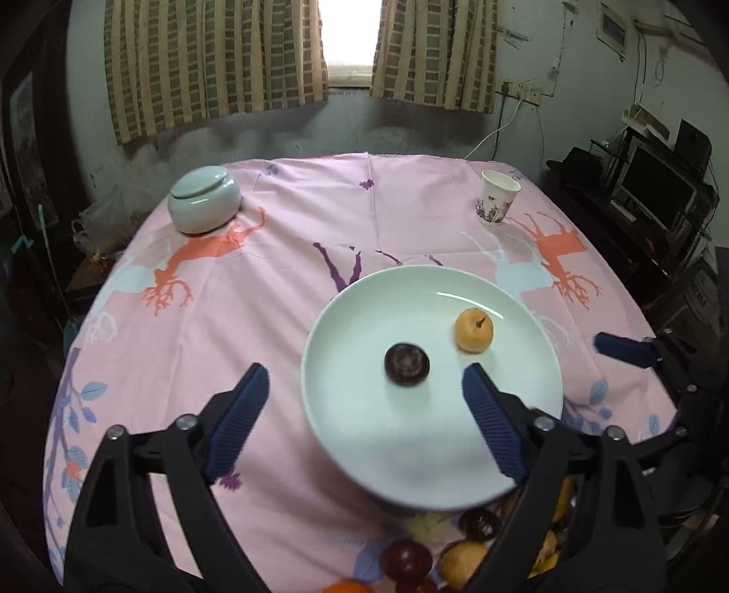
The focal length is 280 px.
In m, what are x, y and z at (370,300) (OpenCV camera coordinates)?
(0.005, 0.011, 0.301)

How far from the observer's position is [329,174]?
0.541 m

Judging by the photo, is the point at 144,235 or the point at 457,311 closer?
the point at 457,311

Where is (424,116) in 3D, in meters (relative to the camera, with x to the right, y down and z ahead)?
(0.238, -0.689, 0.946)

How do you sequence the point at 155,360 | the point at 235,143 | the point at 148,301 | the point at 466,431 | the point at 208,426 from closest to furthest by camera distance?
the point at 208,426, the point at 466,431, the point at 155,360, the point at 148,301, the point at 235,143

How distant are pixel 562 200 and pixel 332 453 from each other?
134.5cm

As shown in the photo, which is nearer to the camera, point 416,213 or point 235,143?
point 416,213

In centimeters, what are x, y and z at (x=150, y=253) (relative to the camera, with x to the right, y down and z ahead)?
(-36.6, -6.2, 37.2)

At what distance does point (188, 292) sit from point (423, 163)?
0.549m

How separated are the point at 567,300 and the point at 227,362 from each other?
0.447 m

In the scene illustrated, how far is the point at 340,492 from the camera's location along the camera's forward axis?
18.4 centimetres

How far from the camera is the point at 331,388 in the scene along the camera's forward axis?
24.0cm

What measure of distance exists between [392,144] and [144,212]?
121.5cm

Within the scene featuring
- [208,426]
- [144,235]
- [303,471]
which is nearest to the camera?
[208,426]

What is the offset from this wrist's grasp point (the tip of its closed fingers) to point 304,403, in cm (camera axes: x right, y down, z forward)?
(-4.8, 5.6, 7.7)

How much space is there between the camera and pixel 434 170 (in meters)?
0.575

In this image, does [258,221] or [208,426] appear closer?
[208,426]

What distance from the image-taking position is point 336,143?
3.287 feet

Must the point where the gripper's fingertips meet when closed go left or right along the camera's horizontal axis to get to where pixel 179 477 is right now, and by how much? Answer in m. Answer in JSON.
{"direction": "left", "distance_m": 0.046}

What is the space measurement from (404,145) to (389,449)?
1107mm

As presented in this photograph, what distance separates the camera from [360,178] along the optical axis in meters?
0.529

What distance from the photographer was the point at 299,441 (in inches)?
8.47

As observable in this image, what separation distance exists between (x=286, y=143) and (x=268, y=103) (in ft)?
0.752

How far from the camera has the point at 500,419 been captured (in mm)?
80

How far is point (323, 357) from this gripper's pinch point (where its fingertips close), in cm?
13.1

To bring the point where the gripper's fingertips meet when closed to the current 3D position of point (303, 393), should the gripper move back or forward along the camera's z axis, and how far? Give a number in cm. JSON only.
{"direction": "forward", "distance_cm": 8.3}

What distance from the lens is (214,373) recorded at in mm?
251
